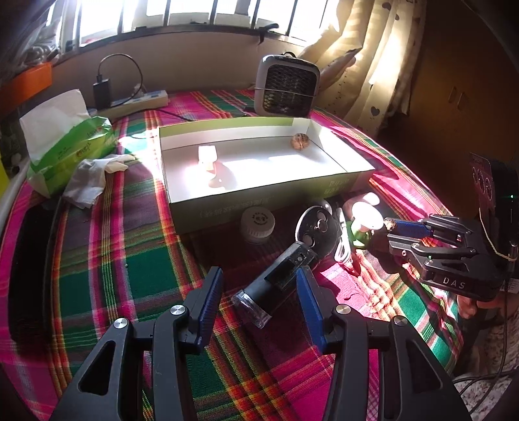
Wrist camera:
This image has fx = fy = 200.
In a y-up frame laid over the photo, is the y component of the offset vector from the walnut toward the white round lid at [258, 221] positive or negative? Answer: negative
When painting this scene from back to front, would the white round lid be painted before the walnut? Answer: no
